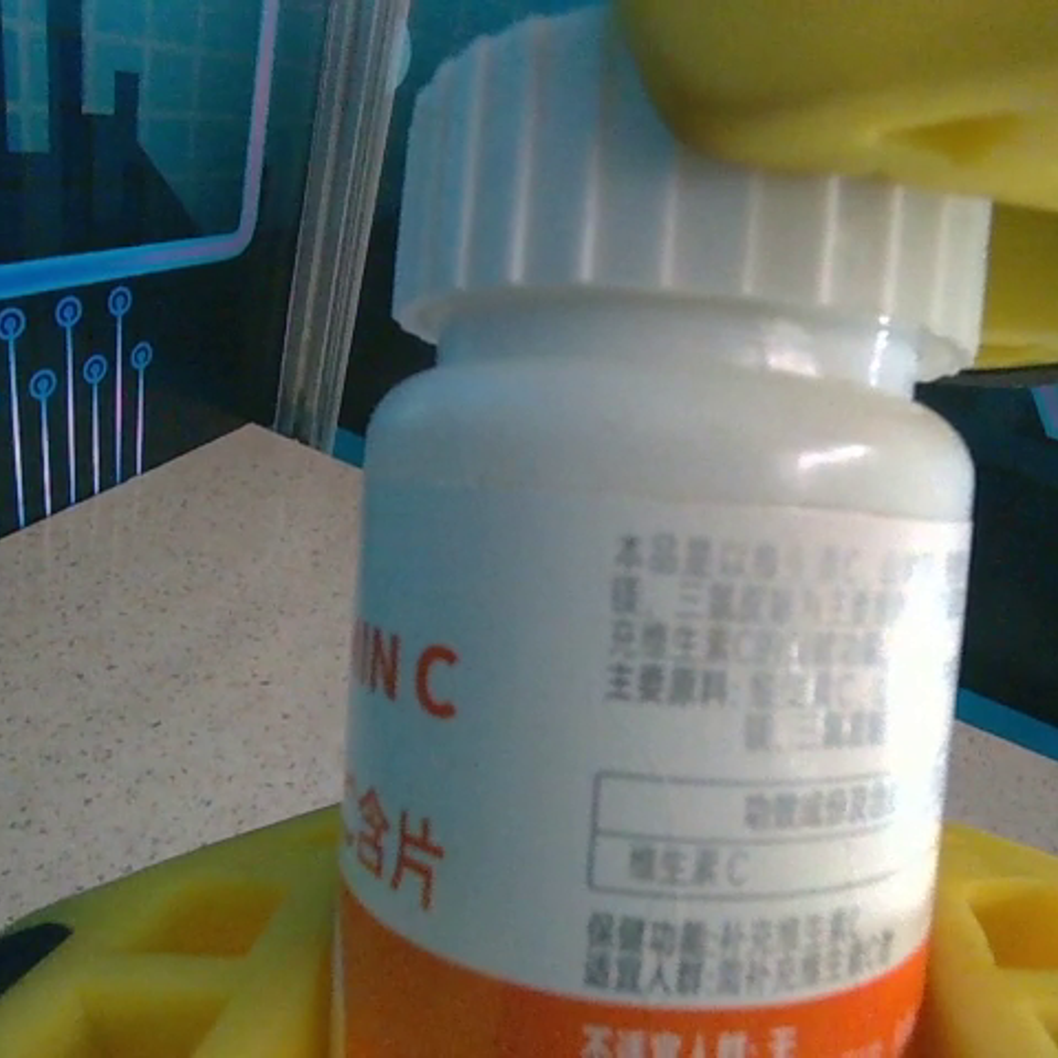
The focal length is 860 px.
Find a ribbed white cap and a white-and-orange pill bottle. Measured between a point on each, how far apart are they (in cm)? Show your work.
Ribbed white cap: at (671, 210), depth ≈ 5.0 cm
White-and-orange pill bottle: at (649, 662), depth ≈ 5.0 cm
Offset across the image ≈ 2.6 cm
Depth offset = 5.0 − 5.0 = 0.0 cm
Total distance = √(offset across the image² + depth offset²) = √(2.6² + 0.0²) = 2.6 cm
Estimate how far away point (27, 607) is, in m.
0.446
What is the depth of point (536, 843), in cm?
5.1
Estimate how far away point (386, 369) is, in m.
0.706
